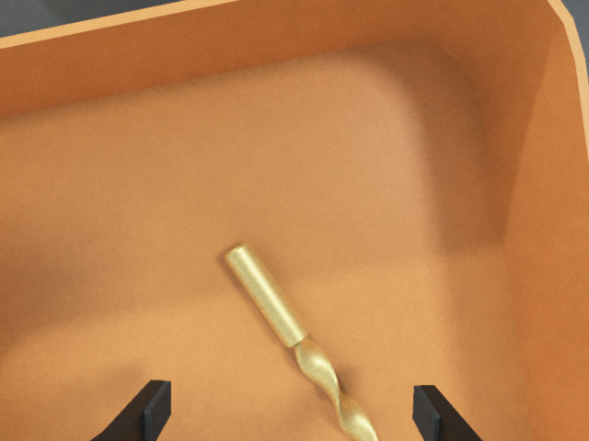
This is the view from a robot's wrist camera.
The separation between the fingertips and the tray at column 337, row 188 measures 8 cm.
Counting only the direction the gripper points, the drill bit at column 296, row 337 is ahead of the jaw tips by 2 cm.
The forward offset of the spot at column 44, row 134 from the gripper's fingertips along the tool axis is 3 cm.
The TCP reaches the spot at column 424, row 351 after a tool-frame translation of 5 cm to the right, 0 cm up and 3 cm forward.
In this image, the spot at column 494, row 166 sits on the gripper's right.
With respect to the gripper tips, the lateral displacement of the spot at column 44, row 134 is 10 cm to the left.
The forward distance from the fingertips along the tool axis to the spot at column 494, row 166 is 3 cm.
